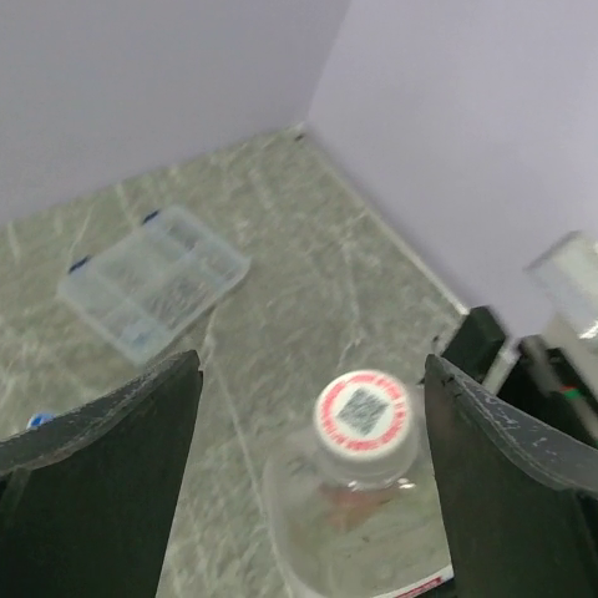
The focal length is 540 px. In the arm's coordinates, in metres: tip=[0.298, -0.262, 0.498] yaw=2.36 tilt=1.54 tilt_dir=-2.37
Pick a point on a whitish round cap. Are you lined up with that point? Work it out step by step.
Whitish round cap: pixel (363, 411)
Going straight down, the gripper lands: below the picture
Offset right in the picture ≈ 0.017 m
Offset up in the picture ≈ -0.009 m (measured in the arm's xy plane; from this camera angle, the point appears above the landing spot)
Picture right, in the arm's axes = (cos(yaw), sin(yaw)) = (cos(2.36), sin(2.36)) = (-0.710, 0.704)
Picture up, in the arm's axes = (-sin(yaw), cos(yaw)) = (-0.704, -0.710)
Move = offset right · picture right + offset up · picture up = 0.017 · (-0.710, 0.704) + (-0.009) · (-0.704, -0.710) = (-0.006, 0.018) m
Target = tip + move = (0.298, -0.262) + (-0.006, 0.018) = (0.292, -0.244) m
Length of the move = √((-0.006)² + 0.018²) = 0.019 m
Lined up (within 0.02 m)? 0.019 < 0.02, so yes
